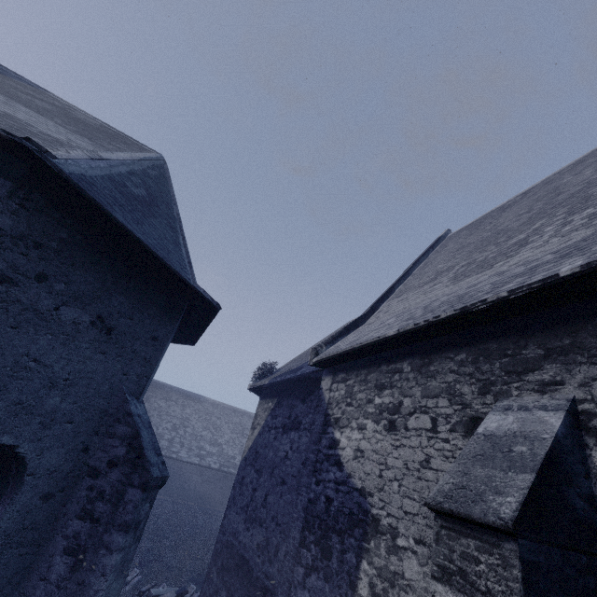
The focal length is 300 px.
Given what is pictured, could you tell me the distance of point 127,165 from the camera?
21.5 ft

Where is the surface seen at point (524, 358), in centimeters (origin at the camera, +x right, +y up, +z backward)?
(244, -65, -322)

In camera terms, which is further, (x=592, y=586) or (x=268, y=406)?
(x=268, y=406)

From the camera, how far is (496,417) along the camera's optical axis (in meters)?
2.98

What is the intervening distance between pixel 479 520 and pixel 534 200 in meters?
7.76

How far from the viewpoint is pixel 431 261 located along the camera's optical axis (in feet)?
29.7

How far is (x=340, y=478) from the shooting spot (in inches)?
197

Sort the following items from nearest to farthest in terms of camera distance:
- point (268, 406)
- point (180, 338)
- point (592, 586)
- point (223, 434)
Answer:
1. point (592, 586)
2. point (180, 338)
3. point (268, 406)
4. point (223, 434)

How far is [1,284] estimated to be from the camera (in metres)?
3.83

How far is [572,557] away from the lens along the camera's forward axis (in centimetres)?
203

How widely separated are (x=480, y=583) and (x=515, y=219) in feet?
23.4

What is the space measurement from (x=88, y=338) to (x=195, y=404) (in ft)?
104

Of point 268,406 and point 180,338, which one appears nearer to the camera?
point 180,338

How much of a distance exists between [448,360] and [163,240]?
229 inches

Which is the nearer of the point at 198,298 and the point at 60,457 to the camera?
the point at 60,457

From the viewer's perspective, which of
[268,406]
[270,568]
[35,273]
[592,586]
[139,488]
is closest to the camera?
[592,586]

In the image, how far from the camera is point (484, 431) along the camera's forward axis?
2865mm

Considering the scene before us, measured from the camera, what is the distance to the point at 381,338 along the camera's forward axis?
16.2ft

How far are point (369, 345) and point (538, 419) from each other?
273 centimetres

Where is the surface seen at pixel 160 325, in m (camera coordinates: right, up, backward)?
(-2.73, -0.53, -5.93)

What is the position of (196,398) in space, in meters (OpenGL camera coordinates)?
(-11.66, -11.44, -34.06)

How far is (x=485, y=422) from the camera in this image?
300 centimetres

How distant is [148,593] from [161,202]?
1147 centimetres
